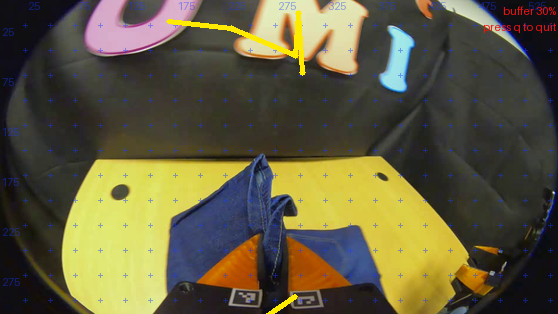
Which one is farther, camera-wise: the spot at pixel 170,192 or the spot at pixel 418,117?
The spot at pixel 418,117.
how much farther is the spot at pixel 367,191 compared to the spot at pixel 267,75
About 15.8 cm.
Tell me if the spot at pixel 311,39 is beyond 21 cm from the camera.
Yes.
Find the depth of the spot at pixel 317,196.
About 47.5 cm.
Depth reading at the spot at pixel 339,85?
About 44.4 cm.
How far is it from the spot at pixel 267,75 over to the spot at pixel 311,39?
About 14.1 cm.
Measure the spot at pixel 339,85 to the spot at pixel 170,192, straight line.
About 51.5 cm.
